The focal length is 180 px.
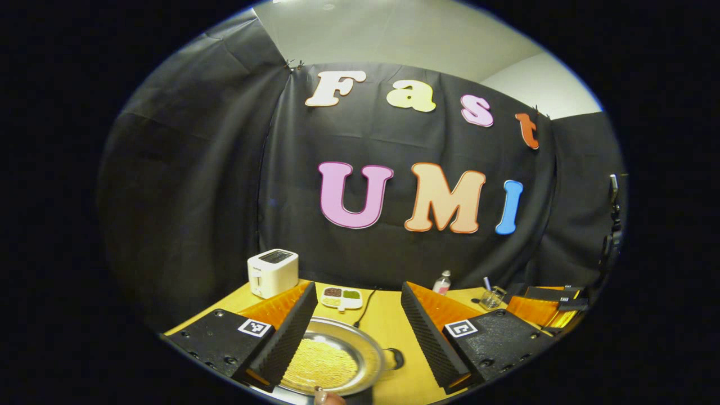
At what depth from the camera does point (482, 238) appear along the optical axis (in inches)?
24.39

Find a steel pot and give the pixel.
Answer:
(332, 363)

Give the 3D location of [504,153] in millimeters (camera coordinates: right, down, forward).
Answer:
(635, -266, 568)

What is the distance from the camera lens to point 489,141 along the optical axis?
575 mm

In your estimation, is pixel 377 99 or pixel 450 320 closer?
pixel 450 320

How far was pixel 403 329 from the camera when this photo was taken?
16.00 inches

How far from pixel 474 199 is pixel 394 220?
337 mm

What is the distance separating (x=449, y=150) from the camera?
0.614m

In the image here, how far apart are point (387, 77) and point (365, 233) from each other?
80.8cm

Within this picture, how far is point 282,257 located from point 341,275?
28.1 centimetres

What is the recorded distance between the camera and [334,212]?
708 millimetres

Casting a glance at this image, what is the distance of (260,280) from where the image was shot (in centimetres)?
44.5

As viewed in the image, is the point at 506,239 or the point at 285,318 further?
the point at 506,239

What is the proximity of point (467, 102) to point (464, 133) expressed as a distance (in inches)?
7.92

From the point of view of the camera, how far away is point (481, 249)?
0.626 metres

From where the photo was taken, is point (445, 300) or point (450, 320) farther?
point (445, 300)

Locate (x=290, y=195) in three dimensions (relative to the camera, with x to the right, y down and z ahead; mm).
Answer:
(-310, -56, 755)

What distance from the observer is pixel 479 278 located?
64.8 cm
